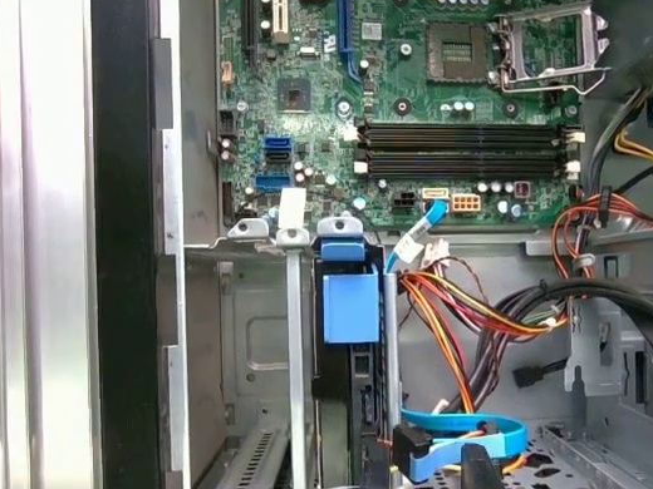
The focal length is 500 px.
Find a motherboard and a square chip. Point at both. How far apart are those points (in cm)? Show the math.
Motherboard: pixel (362, 98), depth ≈ 32.9 cm
Square chip: pixel (457, 45), depth ≈ 33.4 cm
Gap across the image ≈ 7.5 cm
Depth gap = 33.4 - 32.9 = 0.5 cm
Total distance = √(gap across the image² + depth gap²) = √(7.5² + 0.5²) = 7.5 cm
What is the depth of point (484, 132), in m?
0.332
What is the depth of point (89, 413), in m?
0.329
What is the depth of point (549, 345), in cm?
35.6
